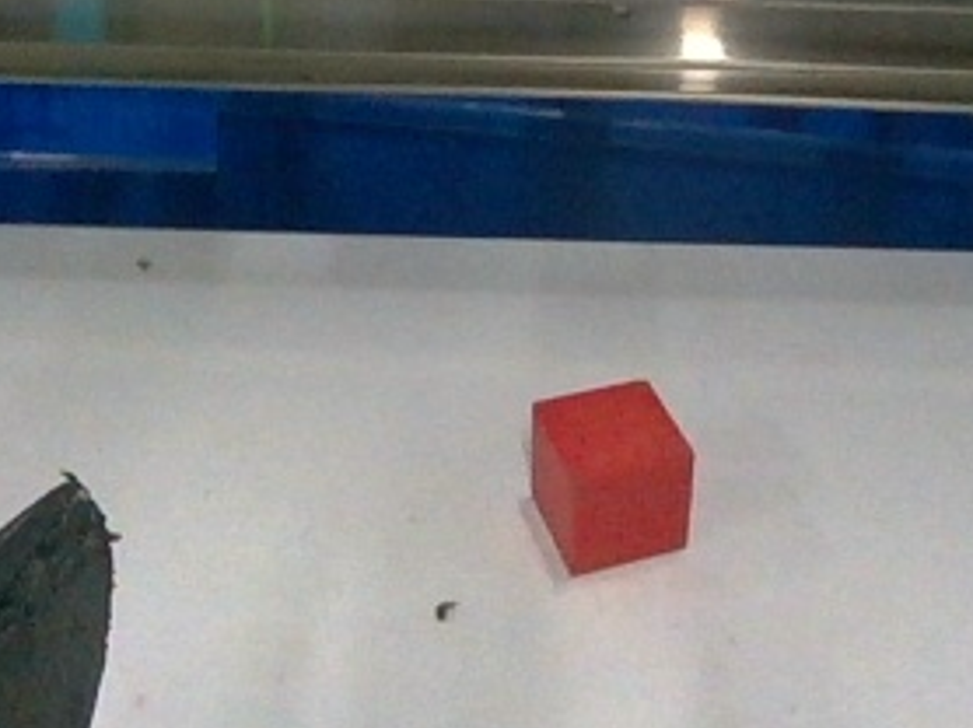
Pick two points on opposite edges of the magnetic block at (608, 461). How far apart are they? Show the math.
Actual span ≈ 4.7 cm
Edges: (591, 390), (634, 560)
Span in pixels = sqrt((634 - 591)^2 + (560 - 390)^2) = 175 px
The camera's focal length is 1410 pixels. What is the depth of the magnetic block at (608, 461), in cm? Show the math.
Distance from the camera = focal length * actual span / span in pixels = 1410 * 4.7 / 175 = 37.9 cm
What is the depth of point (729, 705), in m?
0.343
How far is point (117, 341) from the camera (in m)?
0.466
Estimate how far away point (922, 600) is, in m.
0.374
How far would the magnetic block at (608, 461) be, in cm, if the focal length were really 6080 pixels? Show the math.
Distance from the camera = focal length * actual span / span in pixels = 6080 * 4.7 / 175 = 163.3 cm
